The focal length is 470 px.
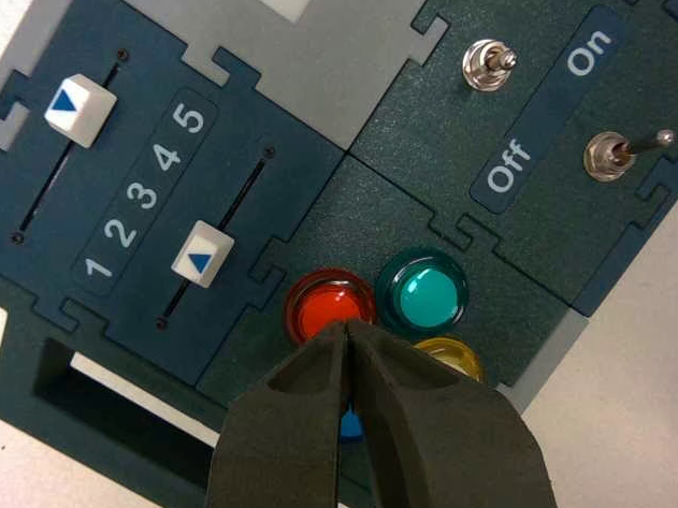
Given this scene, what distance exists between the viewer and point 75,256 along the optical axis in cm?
15.4

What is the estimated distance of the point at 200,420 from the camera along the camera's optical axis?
0.548ft

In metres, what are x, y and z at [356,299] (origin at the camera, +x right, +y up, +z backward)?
(0.006, -0.015, -0.159)

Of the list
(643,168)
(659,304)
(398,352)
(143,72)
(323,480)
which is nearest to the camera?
(323,480)

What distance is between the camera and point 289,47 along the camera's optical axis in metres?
0.152

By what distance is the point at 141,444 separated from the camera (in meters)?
0.172

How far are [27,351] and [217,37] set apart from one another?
0.127 metres

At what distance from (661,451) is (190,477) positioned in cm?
28.0

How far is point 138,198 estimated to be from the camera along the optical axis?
153mm

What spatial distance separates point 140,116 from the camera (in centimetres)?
15.0

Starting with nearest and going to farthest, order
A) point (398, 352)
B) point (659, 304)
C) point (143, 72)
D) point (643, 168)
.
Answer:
point (398, 352) < point (143, 72) < point (643, 168) < point (659, 304)

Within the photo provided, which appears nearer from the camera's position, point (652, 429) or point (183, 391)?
point (183, 391)

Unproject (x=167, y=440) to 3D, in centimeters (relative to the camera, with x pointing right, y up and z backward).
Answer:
(-6.9, -7.5, -18.2)

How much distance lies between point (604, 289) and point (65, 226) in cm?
19.3

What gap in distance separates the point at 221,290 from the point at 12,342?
7.6cm

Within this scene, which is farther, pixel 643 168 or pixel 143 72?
pixel 643 168

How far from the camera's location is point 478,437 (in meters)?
0.074

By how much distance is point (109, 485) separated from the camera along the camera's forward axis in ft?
0.846

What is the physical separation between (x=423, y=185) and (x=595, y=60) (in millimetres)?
72

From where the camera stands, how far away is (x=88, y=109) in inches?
5.38

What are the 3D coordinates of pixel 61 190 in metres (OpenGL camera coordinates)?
(-0.093, 0.021, -0.150)

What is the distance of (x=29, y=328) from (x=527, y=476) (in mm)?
161

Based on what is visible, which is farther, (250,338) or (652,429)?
(652,429)
